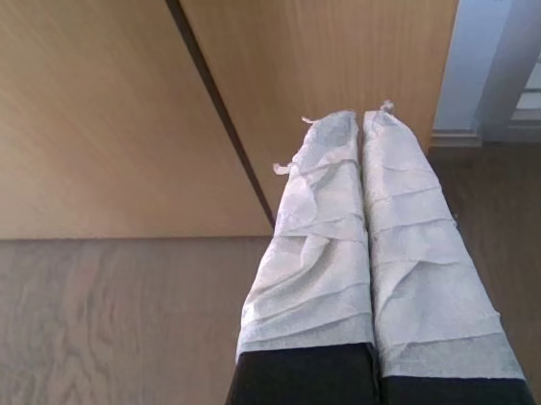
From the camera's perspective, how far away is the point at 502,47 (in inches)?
22.40

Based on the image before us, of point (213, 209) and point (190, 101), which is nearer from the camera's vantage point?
point (190, 101)

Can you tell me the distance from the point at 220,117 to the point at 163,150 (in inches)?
3.20

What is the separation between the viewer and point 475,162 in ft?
2.51

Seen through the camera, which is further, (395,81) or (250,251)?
(250,251)

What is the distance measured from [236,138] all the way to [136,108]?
0.284ft

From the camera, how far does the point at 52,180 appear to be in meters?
0.60

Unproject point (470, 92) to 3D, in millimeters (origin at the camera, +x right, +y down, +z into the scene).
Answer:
(215, -118, 646)

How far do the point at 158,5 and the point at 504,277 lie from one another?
53.6 centimetres

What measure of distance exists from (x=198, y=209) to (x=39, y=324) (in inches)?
10.38

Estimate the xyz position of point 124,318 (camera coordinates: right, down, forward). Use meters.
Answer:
(-0.173, 0.137, 0.762)

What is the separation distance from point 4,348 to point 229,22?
0.58 m

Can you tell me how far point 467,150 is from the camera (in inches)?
30.30

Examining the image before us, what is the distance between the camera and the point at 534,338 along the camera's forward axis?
68.4 cm

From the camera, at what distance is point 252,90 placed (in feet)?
1.42

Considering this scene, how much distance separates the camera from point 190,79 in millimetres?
414

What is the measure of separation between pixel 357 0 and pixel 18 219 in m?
0.52

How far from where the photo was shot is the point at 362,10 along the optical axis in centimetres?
34.0

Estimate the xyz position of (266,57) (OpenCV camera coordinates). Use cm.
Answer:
(-0.1, -9.3, 38.8)

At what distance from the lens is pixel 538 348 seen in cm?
68.1
